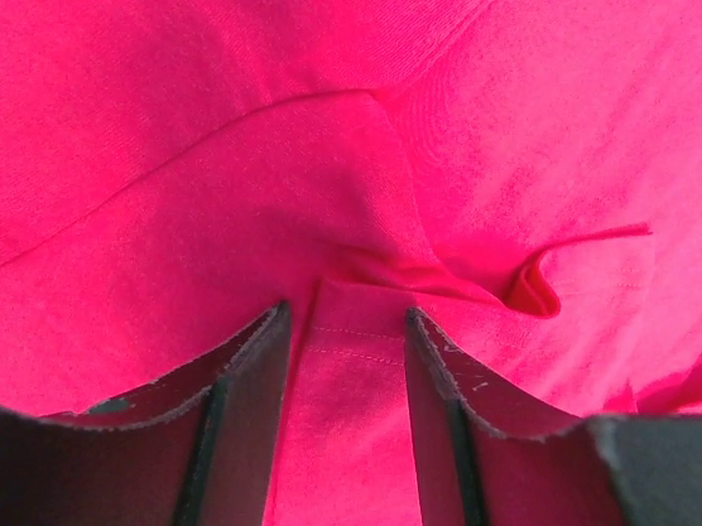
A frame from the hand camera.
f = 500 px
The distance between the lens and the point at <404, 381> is 0.166 metres.
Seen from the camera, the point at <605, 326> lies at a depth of 0.213 metres.
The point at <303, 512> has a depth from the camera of 0.181 metres.
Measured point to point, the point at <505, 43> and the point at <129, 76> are 0.103 metres apart.
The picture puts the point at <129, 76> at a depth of 0.107 metres.
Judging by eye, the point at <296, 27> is 0.116 metres from the camera.
